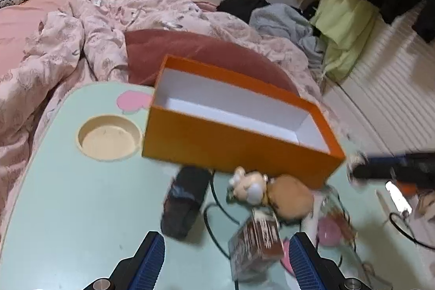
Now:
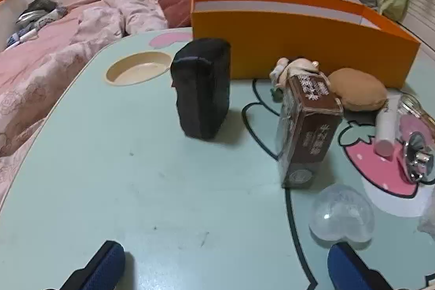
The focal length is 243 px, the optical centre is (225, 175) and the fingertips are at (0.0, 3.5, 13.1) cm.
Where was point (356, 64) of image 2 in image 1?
[294, 171]
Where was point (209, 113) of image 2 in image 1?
[187, 226]
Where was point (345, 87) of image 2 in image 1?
[282, 201]
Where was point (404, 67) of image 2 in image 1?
[331, 172]
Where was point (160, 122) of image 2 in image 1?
[136, 215]
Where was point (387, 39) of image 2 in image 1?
[321, 155]
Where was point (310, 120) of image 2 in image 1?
[264, 261]
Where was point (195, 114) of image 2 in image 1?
[177, 226]
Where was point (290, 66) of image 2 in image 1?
[248, 190]
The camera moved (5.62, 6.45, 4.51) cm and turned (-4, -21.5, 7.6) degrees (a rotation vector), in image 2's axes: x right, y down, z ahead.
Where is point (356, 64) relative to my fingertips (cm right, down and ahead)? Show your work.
Match in image 1: (294, 171)
Lens distortion: too large to triangulate
Depth: about 19.0 cm
Right of the camera: about 12.6 cm
Down from the camera: about -10.6 cm
Offset = (right, down, depth) - fingertips = (12.6, -10.6, 19.0) - (0.0, 3.5, 13.1) = (12.6, -14.1, 5.9) cm
Would the fingertips close on that exact spot? no
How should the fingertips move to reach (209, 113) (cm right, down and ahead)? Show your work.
Match in image 1: (187, 226)
Lens distortion: small
With the camera's turn undone = (187, 226) rotated by (4, 21.5, -7.6) degrees = (285, 208)
Disparity in y = 208 - 113 = 95 px
Pixels from centre = 208 - 175 = 33 px
Depth = (focal length * move down - pixels from centre * move ahead) / disparity = (243 * 6.45 - 33 * 4.51) / 95 = (1567.35 - 148.83) / 95 = 1418.52 / 95 = 14.9 cm
Right of the camera = (x - centre x) * depth / focal length = (209 - 225) * 14.9 / 243 = -1.0 cm
Down from the camera = (y - centre y) * depth / focal length = (113 - 175) * 14.9 / 243 = -3.8 cm
Offset = (right, down, depth) - fingertips = (-1.0, -3.8, 14.9) - (0.0, 3.5, 13.1) = (-1.0, -7.3, 1.8) cm
Would the fingertips close on that exact spot? no
